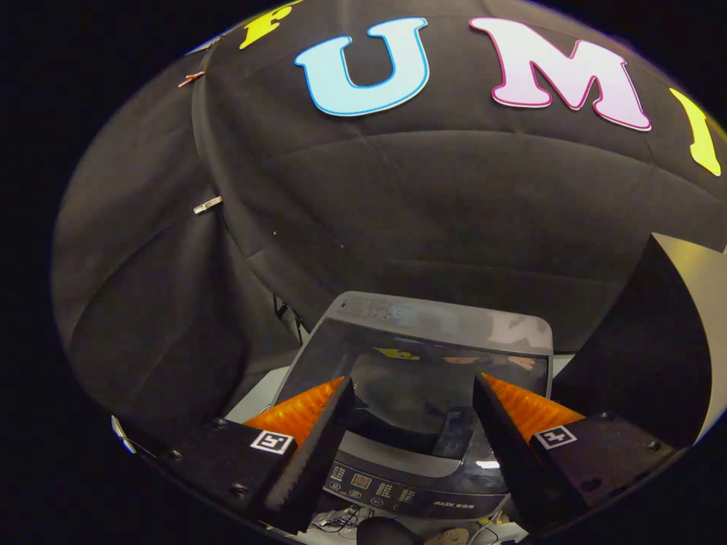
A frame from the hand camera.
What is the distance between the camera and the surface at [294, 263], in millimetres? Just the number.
889
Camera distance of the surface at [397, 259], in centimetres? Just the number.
67.3
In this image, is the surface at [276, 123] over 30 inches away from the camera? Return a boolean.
false
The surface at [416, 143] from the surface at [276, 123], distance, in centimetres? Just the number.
39.2
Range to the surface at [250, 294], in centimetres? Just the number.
98.3
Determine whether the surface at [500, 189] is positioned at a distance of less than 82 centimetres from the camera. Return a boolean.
true
